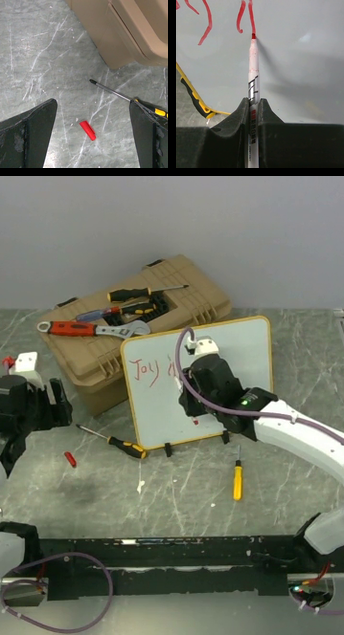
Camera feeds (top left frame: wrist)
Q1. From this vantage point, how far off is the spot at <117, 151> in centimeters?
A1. about 29.5 cm

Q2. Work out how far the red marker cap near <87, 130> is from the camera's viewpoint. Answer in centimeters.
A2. about 28.4 cm

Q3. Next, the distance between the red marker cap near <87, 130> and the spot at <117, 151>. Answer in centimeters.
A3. about 7.7 cm

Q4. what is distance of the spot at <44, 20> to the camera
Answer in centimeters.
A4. about 30.4 cm

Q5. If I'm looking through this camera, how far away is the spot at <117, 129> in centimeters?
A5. about 29.8 cm

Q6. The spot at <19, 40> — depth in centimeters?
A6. about 29.6 cm

